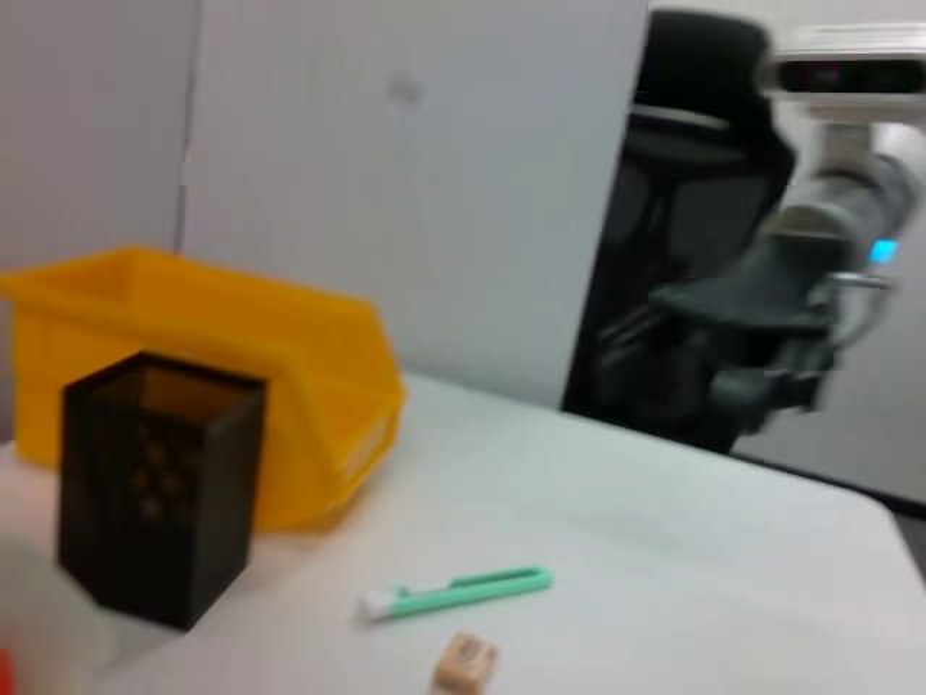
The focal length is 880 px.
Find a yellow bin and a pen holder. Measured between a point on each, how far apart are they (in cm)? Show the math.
Yellow bin: at (84, 312), depth ≈ 48.8 cm
Pen holder: at (162, 433), depth ≈ 38.7 cm
Gap across the image ≈ 9.5 cm
Depth gap = 48.8 − 38.7 = 10.1 cm
Distance = √(gap across the image² + depth gap²) = √(9.5² + 10.1²) = 13.9 cm
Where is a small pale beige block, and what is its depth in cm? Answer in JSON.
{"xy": [465, 666], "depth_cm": 41.3}
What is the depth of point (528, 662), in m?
0.445
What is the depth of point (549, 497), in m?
0.630
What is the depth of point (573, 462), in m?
0.700
